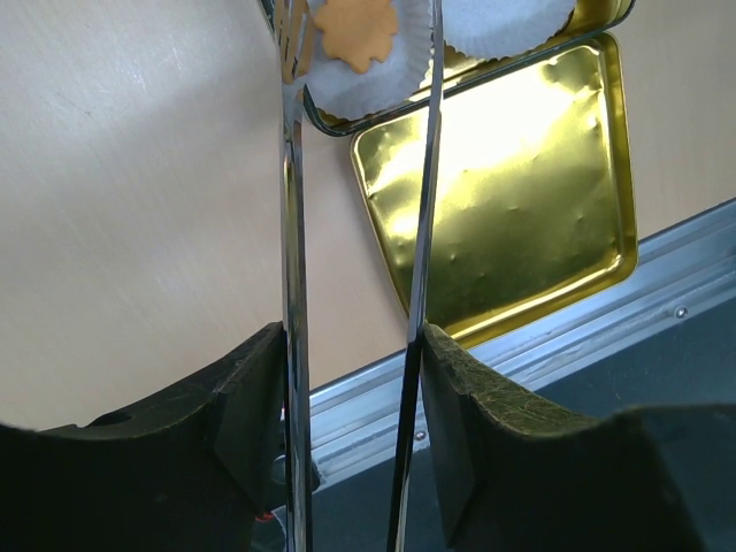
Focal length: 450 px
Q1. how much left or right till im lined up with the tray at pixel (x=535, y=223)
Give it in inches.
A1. right 4.8

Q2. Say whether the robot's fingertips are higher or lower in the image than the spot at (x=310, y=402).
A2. higher

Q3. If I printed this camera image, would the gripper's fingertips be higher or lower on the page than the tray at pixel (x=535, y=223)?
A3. lower

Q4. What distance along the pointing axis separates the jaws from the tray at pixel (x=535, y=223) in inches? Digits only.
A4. 5.8

